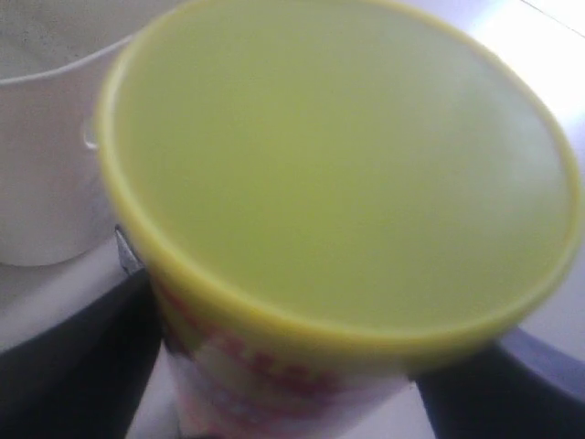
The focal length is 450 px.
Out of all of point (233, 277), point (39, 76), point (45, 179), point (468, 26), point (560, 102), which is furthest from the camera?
point (468, 26)

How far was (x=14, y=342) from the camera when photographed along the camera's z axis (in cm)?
23.2

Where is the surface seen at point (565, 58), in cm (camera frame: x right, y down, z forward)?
(32.8, -16.8, 54.3)

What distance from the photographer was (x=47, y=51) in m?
0.345

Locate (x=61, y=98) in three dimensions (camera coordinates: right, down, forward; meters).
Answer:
(-0.080, -0.035, 0.159)

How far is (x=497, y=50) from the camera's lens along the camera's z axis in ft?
1.696

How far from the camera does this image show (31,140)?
0.167 meters

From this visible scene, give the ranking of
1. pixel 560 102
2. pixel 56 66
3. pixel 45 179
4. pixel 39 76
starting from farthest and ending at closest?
pixel 560 102, pixel 56 66, pixel 45 179, pixel 39 76

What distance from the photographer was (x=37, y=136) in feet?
0.546

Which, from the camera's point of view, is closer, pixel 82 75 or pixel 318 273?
pixel 318 273

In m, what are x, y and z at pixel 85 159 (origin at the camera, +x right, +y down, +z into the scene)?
(-0.088, -0.017, 0.194)

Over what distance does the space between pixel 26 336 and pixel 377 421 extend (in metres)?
0.238

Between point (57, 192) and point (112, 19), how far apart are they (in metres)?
0.169

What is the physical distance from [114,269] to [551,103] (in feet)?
1.495

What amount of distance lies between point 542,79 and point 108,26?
0.447m

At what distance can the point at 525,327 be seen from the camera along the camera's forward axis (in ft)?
1.006

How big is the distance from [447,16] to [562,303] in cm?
36.0

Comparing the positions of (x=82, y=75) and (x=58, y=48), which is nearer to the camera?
(x=82, y=75)

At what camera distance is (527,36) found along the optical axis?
554mm

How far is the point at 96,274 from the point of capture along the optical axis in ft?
0.857

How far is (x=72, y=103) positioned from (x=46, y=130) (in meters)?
0.014

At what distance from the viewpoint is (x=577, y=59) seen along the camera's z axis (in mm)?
547

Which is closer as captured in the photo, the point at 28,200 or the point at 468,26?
the point at 28,200
